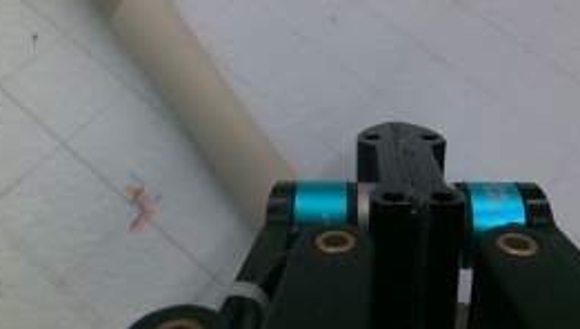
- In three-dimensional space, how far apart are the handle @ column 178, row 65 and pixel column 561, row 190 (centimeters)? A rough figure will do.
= 10
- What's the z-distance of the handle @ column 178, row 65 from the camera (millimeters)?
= 119
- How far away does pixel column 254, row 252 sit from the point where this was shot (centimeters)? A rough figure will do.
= 7
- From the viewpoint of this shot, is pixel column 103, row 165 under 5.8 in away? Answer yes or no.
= Yes.
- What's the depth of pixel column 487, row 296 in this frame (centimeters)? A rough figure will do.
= 6
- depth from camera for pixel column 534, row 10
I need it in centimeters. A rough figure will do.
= 13
